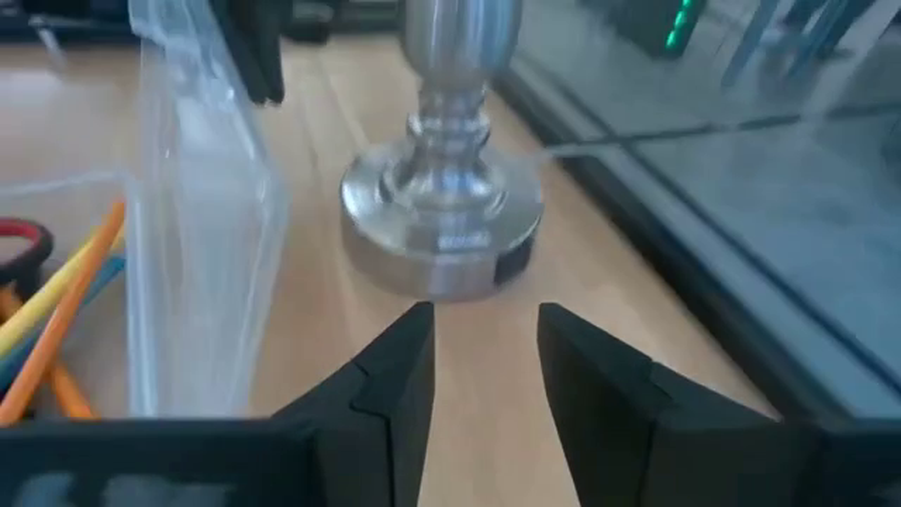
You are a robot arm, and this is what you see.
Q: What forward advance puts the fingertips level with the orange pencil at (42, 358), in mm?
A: That'd be 71 mm.
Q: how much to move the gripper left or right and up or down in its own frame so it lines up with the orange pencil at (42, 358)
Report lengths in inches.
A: Move the gripper 7.4 in left and 2.2 in down.
